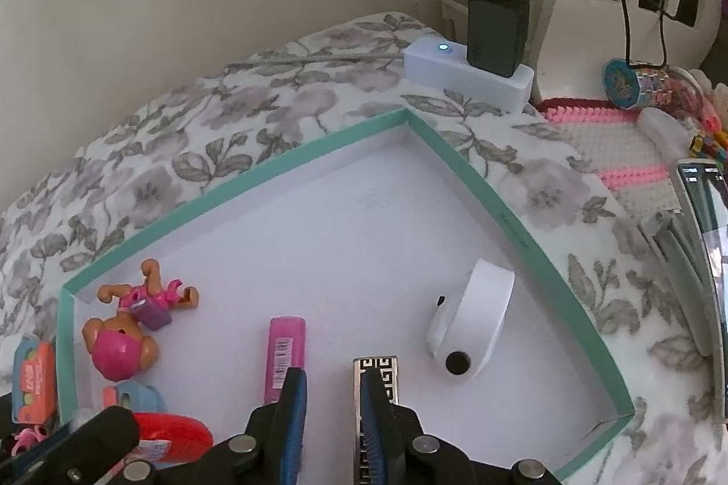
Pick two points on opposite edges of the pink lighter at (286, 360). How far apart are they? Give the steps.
Actual span ≈ 1.9 cm
Opposite edges: (267, 359), (304, 362)
Span in the image = √((304 - 267)² + (362 - 359)²) = 37 px
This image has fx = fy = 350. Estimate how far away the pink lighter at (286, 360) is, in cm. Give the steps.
Distance from the camera = focal length · actual span / span in the image = 350 · 1.9 / 37 = 18.0 cm
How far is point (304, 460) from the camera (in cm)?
16.0
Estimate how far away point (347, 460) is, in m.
0.156
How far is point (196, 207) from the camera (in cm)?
22.1
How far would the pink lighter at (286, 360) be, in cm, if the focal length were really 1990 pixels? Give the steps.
Distance from the camera = focal length · actual span / span in the image = 1990 · 1.9 / 37 = 102.2 cm
